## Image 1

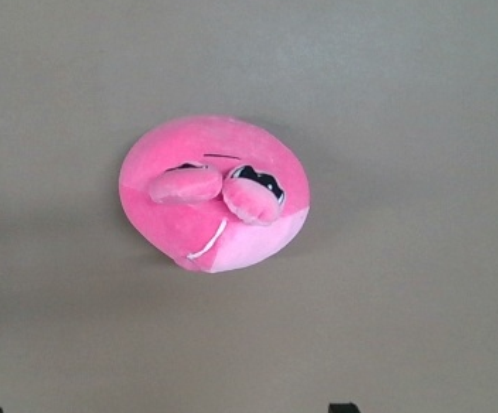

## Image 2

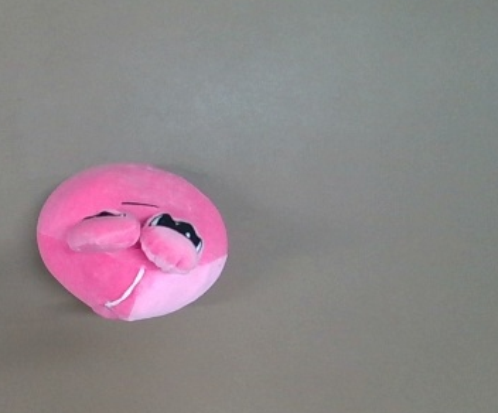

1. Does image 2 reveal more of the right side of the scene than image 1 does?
yes
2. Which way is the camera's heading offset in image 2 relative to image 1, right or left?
right
